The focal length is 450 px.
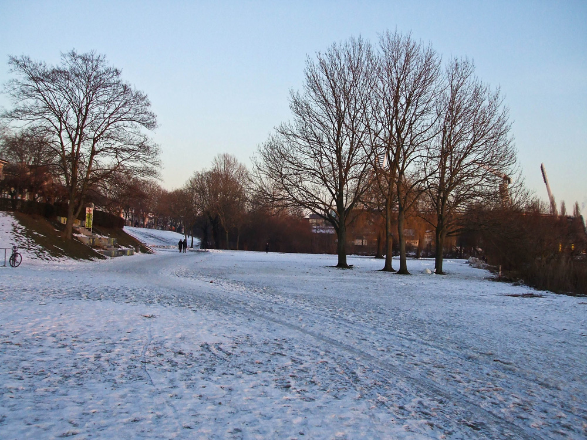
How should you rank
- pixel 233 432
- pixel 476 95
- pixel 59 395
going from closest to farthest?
pixel 233 432, pixel 59 395, pixel 476 95

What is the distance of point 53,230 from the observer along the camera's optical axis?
103 ft

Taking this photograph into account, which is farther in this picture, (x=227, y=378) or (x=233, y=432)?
(x=227, y=378)

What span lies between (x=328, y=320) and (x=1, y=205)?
3154 cm

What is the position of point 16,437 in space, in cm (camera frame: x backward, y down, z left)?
(-374, 181, 231)

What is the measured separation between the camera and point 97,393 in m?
4.86

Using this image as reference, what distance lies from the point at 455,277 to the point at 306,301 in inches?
619

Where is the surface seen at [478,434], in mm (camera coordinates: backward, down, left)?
(-4250, 2033, -1749)

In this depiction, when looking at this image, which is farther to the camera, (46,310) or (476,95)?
(476,95)

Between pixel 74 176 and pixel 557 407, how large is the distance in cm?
3141

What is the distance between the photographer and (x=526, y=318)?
10.9 metres

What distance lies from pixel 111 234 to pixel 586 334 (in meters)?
42.2

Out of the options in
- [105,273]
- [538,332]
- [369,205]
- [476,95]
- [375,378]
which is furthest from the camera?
[369,205]

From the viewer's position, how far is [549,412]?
4852mm

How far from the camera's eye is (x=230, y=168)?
68438 millimetres

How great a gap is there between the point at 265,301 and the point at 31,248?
19.3m

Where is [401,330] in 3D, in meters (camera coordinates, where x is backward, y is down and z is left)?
(-9.06, 2.22, -2.18)

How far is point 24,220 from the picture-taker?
2980cm

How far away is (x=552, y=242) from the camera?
77.4 feet

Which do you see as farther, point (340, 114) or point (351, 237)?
point (351, 237)

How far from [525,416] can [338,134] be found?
25.4 metres

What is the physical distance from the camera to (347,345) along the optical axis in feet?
24.8

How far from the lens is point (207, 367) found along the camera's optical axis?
601 cm
